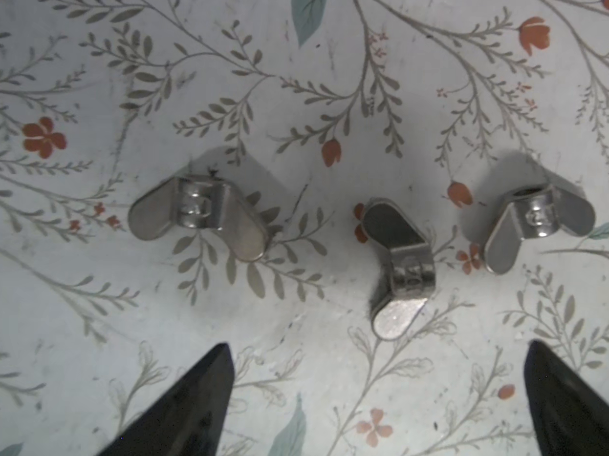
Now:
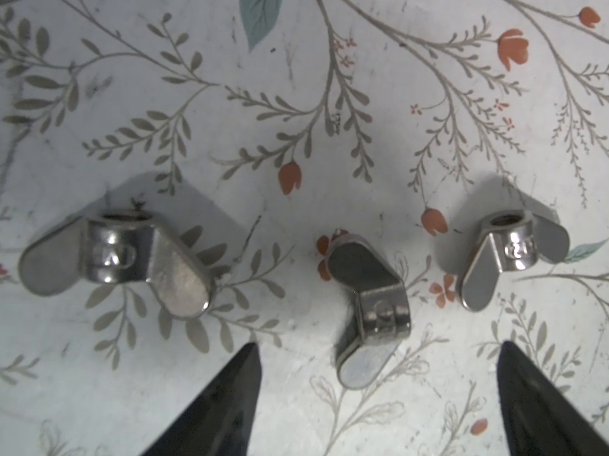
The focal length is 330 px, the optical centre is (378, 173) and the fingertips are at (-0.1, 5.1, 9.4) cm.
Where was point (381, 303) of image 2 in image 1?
[408, 258]
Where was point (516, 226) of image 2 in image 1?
[537, 195]
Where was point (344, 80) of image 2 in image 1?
[377, 69]
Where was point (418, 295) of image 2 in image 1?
[445, 261]
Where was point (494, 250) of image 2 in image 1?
[515, 218]
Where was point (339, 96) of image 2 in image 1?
[373, 83]
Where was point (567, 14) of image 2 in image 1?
[589, 1]
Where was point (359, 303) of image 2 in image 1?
[390, 261]
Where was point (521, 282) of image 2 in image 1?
[547, 255]
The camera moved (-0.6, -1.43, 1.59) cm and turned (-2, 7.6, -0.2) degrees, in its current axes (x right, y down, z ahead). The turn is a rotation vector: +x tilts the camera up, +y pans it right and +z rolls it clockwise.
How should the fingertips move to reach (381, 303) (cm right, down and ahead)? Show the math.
Same point in image 1: (408, 258)
Lens distortion: small
With the camera's turn undone = (408, 258) rotated by (2, -7.6, 0.2) degrees = (364, 246)
Parallax in y = 246 − 303 = -57 px
Pixels from centre = 246 − 173 = 73 px
Depth = (focal length × move down − pixels from centre × move ahead) / parallax = (330 × (-1.43) − 73 × 1.59) / (-57) = (-471.9 − 116.07) / (-57) = -587.97 / (-57) = 10.3 cm
Right of the camera ≈ 0.1 cm
Down from the camera ≈ 3.8 cm
From the fingertips = (right, down, depth) − fingertips = (0.1, 3.8, 10.3) − (-0.1, 5.1, 9.4) = (0.2, -1.3, 0.9) cm
Would the fingertips close on that exact spot? maybe
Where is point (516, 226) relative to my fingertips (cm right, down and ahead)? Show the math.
Same point in image 1: (537, 195)
Lens distortion: small
With the camera's turn undone = (537, 195) rotated by (2, -7.6, 0.2) degrees = (486, 183)
Parallax in y = 183 − 226 = -43 px
Pixels from centre = 183 − 173 = 10 px
Depth = (focal length × move down − pixels from centre × move ahead) / parallax = (330 × (-1.43) − 10 × 1.59) / (-43) = (-471.9 − 15.9) / (-43) = -487.8 / (-43) = 11.3 cm
Right of the camera = (x − centre x) × depth / focal length = (516 − 378) × 11.3 / 330 = 4.7 cm
Down from the camera = (y − centre y) × depth / focal length = (226 − 173) × 11.3 / 330 = 1.8 cm
From the fingertips = (right, down, depth) − fingertips = (4.7, 1.8, 11.3) − (-0.1, 5.1, 9.4) = (4.8, -3.3, 1.9) cm
Would the fingertips close on that exact spot? no
